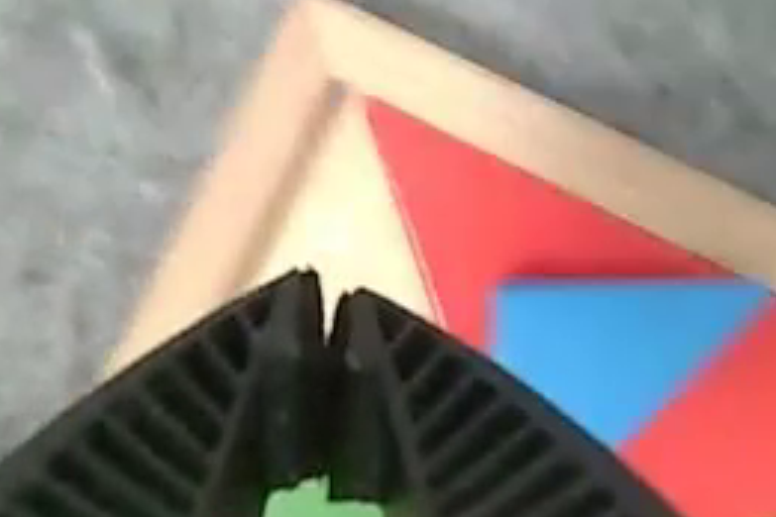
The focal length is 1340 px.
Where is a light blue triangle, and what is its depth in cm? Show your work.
Location: (602, 346)
Edges: (630, 280), (630, 435)
Apparent size = 435 − 280 = 155 px
Actual size ≈ 2.0 cm
Distance = focal length × actual size ÷ apparent size = 1340 × 2.0 ÷ 155 = 17.3 cm
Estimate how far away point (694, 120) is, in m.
0.182
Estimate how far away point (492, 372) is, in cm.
11.4
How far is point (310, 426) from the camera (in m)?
0.121
